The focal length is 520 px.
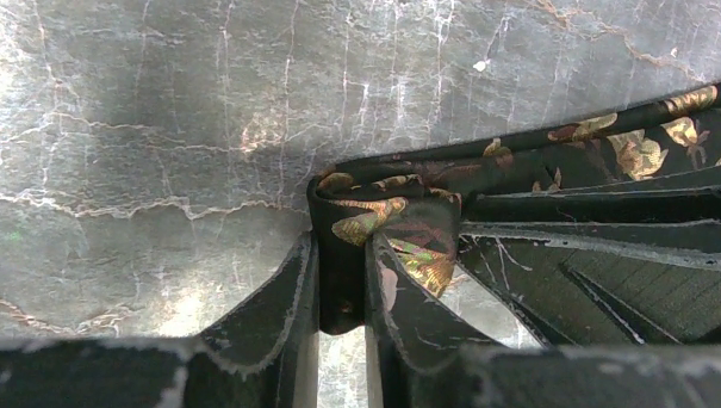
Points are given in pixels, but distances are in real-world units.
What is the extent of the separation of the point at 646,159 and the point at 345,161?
13.7 centimetres

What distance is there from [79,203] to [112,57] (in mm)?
39

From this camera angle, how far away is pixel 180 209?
0.477 ft

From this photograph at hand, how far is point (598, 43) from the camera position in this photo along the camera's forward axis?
0.20m

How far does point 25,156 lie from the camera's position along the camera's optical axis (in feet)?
0.41

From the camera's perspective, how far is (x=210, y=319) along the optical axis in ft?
0.52

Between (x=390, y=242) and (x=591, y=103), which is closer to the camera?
(x=390, y=242)

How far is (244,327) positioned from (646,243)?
10.3 centimetres

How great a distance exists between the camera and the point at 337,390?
191 millimetres

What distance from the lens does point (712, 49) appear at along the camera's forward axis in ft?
0.77

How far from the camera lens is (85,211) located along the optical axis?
0.13 m

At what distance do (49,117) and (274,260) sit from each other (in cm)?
7.5

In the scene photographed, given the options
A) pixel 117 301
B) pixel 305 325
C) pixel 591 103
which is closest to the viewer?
pixel 305 325

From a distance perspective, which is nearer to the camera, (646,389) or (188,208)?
(646,389)

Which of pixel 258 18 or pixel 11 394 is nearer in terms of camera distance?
pixel 11 394

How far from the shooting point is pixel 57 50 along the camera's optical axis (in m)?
0.12

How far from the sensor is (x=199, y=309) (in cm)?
15.7

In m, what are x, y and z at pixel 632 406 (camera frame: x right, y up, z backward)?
(0.017, -0.012, -0.032)

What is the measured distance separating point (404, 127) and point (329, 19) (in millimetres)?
43

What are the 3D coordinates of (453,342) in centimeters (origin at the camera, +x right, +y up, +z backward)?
(1.3, -2.0, -7.5)

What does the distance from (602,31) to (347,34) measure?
0.364ft

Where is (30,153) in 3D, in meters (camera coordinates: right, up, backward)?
(-0.082, 0.013, -0.125)

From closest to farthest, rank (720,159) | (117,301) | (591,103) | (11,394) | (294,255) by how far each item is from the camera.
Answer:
(11,394) → (294,255) → (117,301) → (591,103) → (720,159)
